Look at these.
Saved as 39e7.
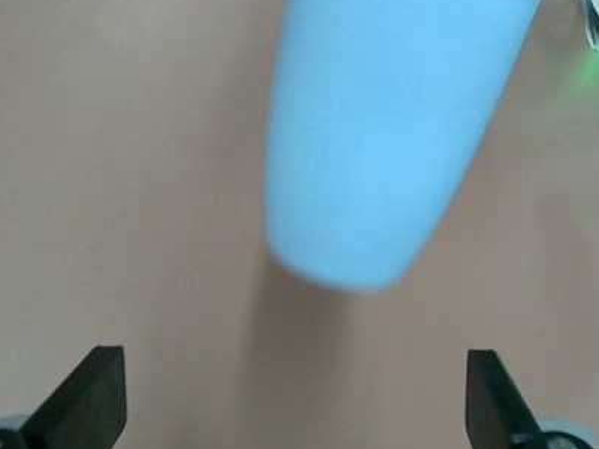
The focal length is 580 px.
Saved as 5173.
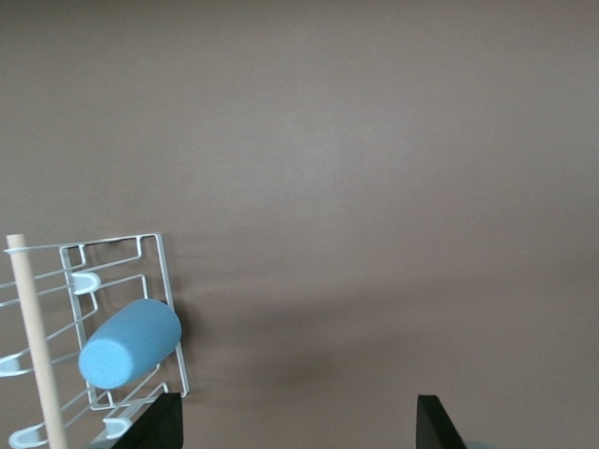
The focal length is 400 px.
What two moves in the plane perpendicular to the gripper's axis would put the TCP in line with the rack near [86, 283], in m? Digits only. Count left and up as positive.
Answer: +0.222, +0.012
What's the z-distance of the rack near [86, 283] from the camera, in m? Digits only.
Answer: 0.383
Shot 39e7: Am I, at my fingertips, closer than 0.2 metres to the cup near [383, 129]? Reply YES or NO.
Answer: YES
